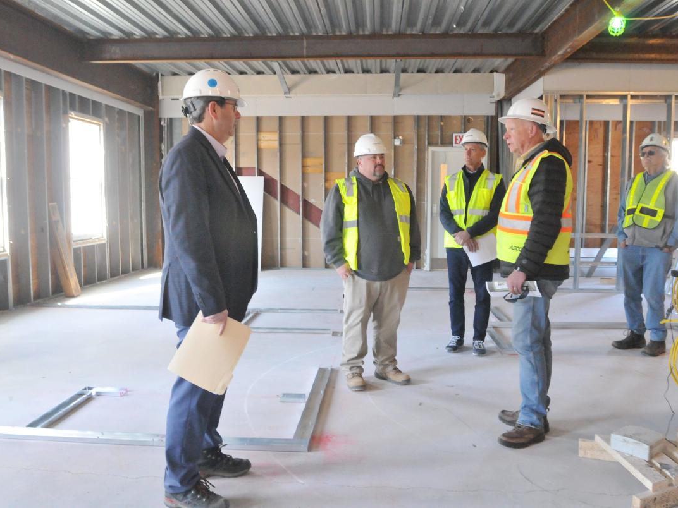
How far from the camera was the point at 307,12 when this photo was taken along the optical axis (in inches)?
249

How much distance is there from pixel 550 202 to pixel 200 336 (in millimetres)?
1677

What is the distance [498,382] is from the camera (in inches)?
146

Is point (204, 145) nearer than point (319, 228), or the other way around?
point (204, 145)

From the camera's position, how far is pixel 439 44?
21.6 feet

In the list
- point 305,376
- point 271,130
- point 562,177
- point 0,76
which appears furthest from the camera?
point 271,130

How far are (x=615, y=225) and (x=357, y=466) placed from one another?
942 centimetres

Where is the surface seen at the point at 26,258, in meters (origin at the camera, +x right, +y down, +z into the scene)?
(-3.77, 0.06, 6.49)

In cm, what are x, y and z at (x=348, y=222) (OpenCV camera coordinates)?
(6, -21, 354)

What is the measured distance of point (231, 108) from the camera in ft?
7.44

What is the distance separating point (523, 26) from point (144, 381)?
5.97m

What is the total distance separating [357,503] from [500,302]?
4.51m

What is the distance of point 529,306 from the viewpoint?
8.86 feet

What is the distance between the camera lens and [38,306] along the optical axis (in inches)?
252

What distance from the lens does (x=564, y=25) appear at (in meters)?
5.97

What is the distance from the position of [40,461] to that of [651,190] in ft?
15.3

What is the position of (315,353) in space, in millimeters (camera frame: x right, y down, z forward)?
(-195, 820, 4426)

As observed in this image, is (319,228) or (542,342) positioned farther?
(319,228)

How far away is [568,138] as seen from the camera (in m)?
10.2

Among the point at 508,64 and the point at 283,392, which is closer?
the point at 283,392

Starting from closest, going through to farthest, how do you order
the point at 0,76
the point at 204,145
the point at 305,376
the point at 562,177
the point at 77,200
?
1. the point at 204,145
2. the point at 562,177
3. the point at 305,376
4. the point at 0,76
5. the point at 77,200

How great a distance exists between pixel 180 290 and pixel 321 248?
311 inches

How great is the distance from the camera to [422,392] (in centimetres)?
351
